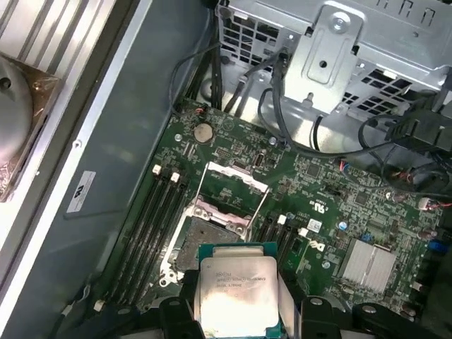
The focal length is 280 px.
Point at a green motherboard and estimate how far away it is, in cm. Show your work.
Pixel: (330, 215)
Opposite edges: (137, 194), (401, 306)
Size in the image = √((401 − 137)² + (306 − 194)²) = 287 px
Physical size ≈ 29.9 cm
Depth = focal length × physical size / size in the image = 280 × 29.9 / 287 = 29.2 cm
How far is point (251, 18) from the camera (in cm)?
23.2
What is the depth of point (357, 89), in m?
0.270
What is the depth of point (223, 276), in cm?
15.5
